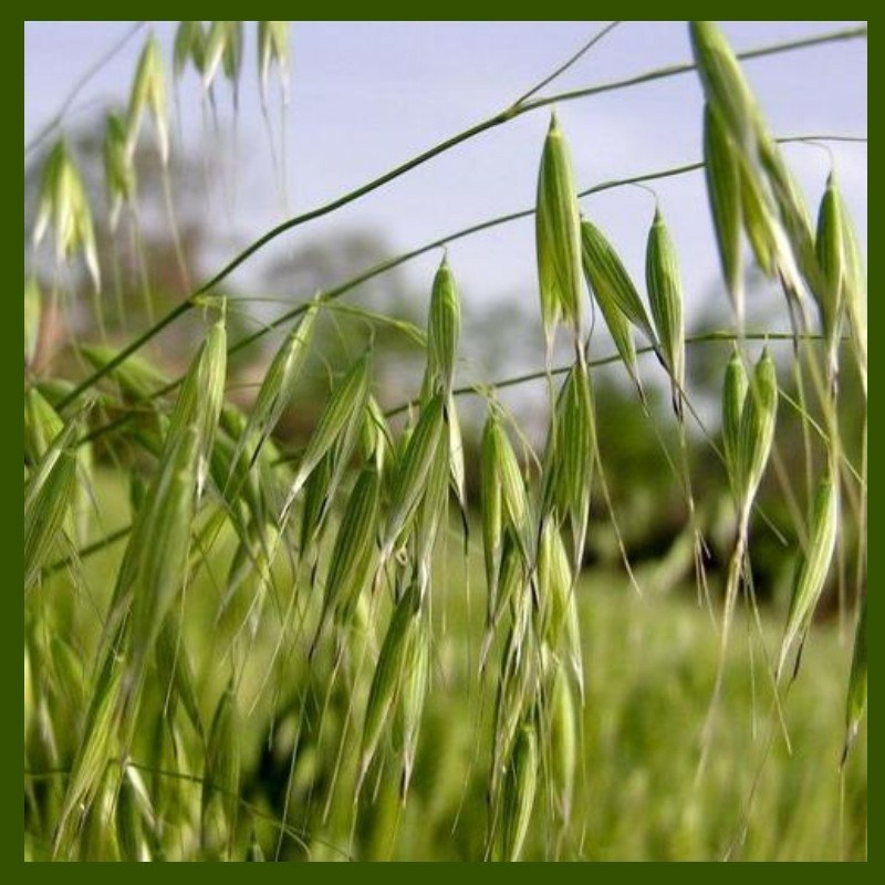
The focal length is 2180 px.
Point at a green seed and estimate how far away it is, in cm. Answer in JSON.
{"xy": [558, 237], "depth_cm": 22.0}
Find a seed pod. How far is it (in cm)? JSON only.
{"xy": [162, 544], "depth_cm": 20.9}
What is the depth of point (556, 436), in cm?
22.4
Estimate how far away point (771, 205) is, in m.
0.20
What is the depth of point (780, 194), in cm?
19.7
